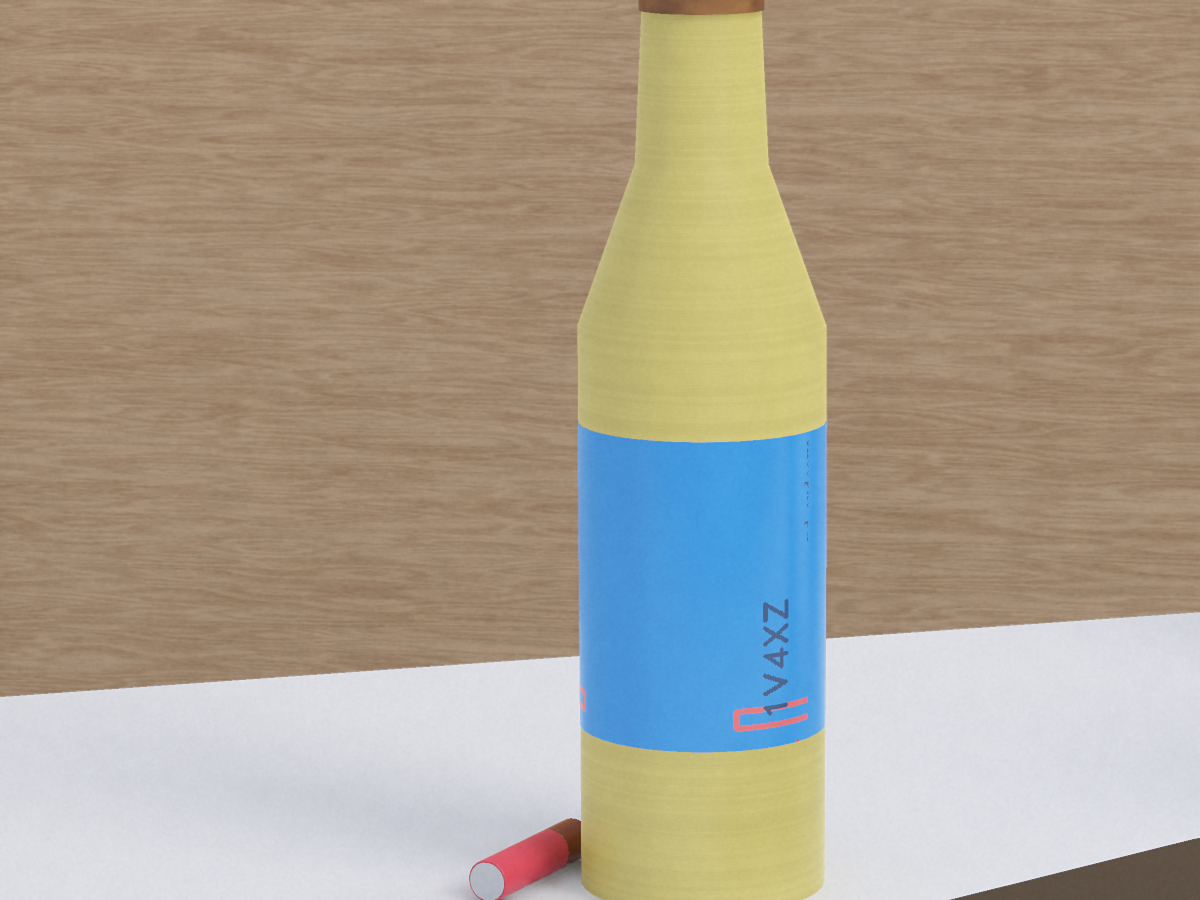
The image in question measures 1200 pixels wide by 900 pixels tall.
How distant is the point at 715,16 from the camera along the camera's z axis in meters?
1.034

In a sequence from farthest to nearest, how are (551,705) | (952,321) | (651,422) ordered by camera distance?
(952,321)
(551,705)
(651,422)

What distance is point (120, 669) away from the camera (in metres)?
4.228

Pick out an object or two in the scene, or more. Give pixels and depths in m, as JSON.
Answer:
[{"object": "battery", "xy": [527, 861], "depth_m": 1.075}]

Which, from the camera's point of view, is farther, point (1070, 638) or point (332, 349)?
point (332, 349)

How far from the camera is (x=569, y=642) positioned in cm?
413.7

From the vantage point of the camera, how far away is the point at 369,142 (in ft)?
13.408

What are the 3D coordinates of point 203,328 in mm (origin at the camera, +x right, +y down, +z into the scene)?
(-373, -114, 4150)

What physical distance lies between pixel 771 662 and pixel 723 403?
65 millimetres

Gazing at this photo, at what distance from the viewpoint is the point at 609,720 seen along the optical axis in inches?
41.71

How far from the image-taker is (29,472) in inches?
165.73

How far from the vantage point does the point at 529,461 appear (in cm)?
411.2

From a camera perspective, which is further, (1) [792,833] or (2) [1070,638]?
(2) [1070,638]

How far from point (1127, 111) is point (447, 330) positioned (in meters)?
0.662

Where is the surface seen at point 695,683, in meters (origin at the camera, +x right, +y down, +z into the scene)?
(0.023, 0.055, 1.047)

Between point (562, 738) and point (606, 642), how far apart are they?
17.4cm

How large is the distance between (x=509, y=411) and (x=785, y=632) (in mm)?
3059

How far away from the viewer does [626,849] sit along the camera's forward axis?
1061 millimetres
